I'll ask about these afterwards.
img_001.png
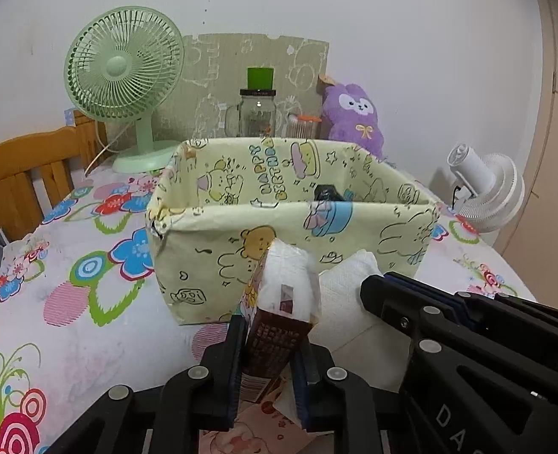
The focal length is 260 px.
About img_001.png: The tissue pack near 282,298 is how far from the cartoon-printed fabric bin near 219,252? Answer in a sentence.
They're about 6.0 cm apart.
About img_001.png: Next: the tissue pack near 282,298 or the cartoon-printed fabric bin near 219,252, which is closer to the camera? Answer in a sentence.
The tissue pack is closest.
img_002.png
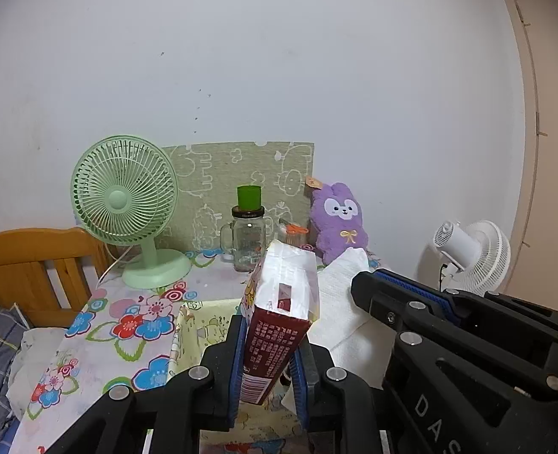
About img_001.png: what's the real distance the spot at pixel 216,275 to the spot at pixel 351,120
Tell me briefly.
Around 50.8 cm, point to point.
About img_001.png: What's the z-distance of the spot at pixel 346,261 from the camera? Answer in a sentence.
It's 15.0 cm away.
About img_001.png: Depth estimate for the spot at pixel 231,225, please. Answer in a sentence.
That's 12.9 cm.
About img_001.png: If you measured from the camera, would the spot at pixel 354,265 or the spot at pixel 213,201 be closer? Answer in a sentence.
The closer one is the spot at pixel 354,265.
